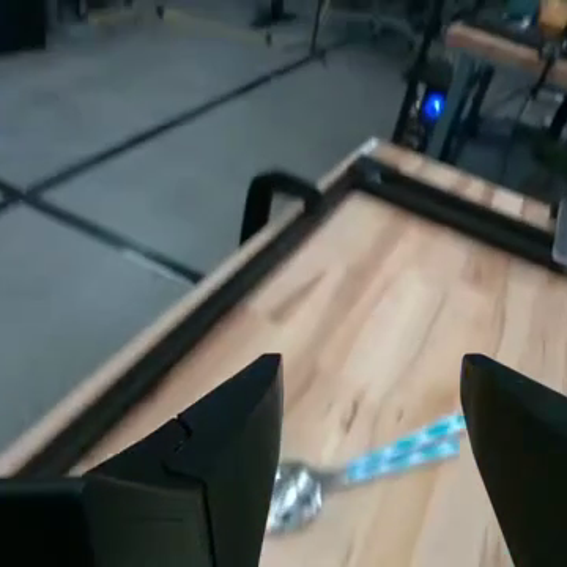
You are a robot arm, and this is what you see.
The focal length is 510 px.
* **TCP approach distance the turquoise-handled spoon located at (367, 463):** 0.22 m.
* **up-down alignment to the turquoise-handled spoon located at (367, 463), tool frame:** 0.20 m down.
